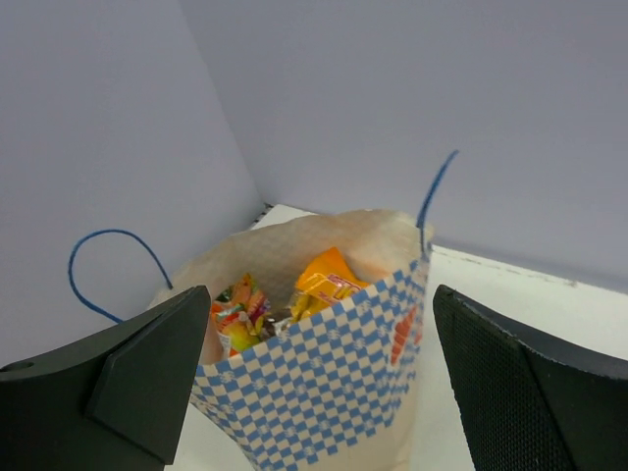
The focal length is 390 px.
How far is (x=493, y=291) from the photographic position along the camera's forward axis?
0.629 m

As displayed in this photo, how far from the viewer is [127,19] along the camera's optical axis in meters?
0.650

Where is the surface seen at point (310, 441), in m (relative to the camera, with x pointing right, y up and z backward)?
(-0.012, -0.207, -0.399)

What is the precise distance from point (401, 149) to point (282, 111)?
0.251m

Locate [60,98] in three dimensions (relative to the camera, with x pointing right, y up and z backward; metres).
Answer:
(-0.413, 0.226, -0.603)

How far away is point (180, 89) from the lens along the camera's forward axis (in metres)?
0.756

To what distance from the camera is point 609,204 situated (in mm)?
498

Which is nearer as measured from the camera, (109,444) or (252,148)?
(109,444)

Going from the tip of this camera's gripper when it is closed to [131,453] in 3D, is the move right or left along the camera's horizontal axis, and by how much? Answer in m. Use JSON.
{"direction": "left", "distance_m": 0.044}

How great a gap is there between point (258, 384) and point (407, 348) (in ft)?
0.592

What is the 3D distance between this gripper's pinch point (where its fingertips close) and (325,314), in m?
0.216

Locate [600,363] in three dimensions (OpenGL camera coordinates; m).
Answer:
(0.053, -0.023, -0.073)

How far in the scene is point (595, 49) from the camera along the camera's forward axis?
1.315 feet

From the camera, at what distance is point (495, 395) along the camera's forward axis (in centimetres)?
9.6

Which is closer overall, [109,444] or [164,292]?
[109,444]

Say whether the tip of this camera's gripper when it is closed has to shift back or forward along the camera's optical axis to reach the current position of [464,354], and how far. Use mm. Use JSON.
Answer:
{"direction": "back", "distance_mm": 33}

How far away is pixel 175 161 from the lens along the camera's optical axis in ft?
2.575

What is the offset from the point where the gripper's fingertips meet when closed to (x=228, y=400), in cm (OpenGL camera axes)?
(-8.1, -12.3, -19.0)

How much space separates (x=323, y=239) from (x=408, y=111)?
23.6 cm

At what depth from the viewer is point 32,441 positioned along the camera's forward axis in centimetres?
6.2

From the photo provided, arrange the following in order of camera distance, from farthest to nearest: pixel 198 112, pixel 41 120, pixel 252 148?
pixel 252 148
pixel 198 112
pixel 41 120

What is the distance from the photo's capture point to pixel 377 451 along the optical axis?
438 millimetres

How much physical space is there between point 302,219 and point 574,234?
396mm

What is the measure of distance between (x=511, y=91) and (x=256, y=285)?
0.413 metres

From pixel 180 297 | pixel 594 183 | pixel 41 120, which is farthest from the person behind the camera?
pixel 41 120

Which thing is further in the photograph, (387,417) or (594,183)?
(594,183)

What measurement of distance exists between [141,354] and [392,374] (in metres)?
0.361
